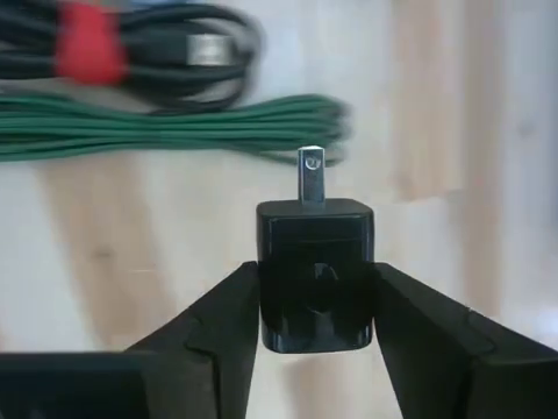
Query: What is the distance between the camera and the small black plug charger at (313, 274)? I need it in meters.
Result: The depth is 0.096m.
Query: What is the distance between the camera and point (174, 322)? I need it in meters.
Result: The depth is 0.069m.
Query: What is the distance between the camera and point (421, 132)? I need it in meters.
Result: The depth is 0.220m.
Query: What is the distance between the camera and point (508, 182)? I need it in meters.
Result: The depth is 0.252m.
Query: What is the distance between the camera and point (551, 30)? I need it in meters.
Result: The depth is 0.238m.
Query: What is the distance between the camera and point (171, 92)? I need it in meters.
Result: The depth is 0.160m.
